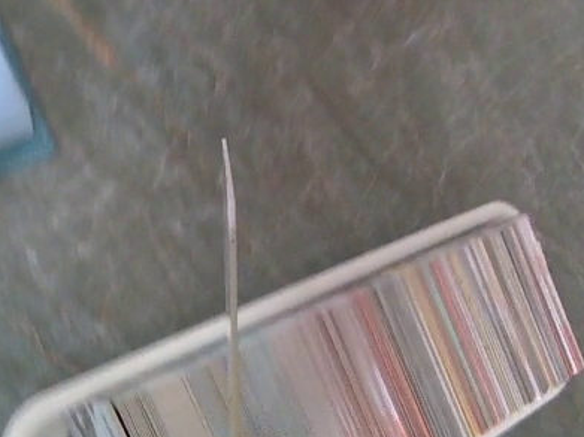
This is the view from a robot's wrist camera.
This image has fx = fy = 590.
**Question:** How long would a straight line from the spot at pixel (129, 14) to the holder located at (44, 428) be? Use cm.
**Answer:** 19.2 cm

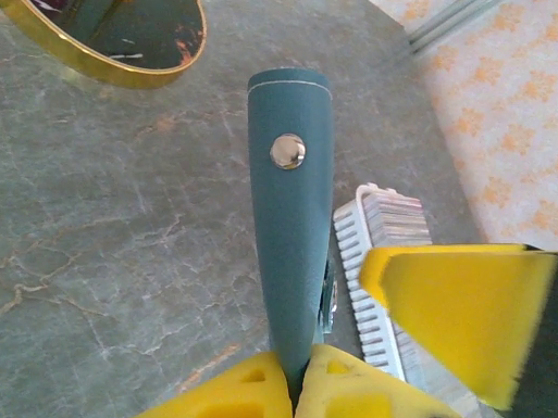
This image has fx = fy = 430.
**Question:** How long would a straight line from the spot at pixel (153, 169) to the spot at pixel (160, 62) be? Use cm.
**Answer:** 8.0 cm

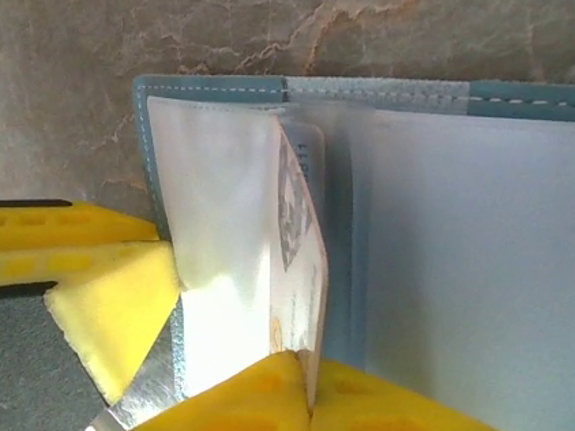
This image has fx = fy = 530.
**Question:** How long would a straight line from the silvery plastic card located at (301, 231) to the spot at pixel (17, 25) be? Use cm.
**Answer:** 19.6 cm

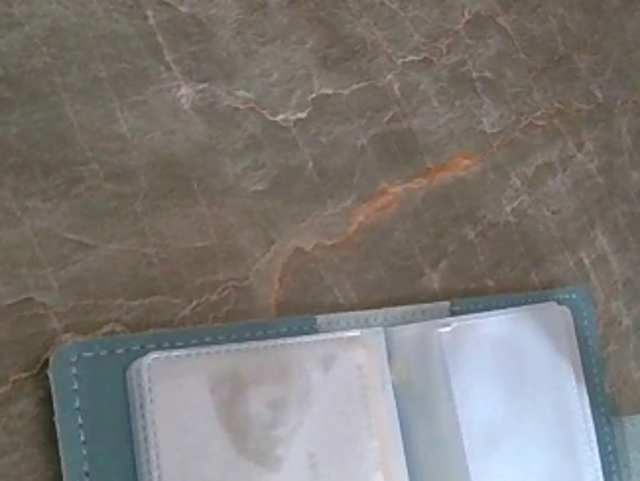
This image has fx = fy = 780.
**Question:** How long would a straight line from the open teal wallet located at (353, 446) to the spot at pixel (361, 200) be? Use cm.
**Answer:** 6.4 cm

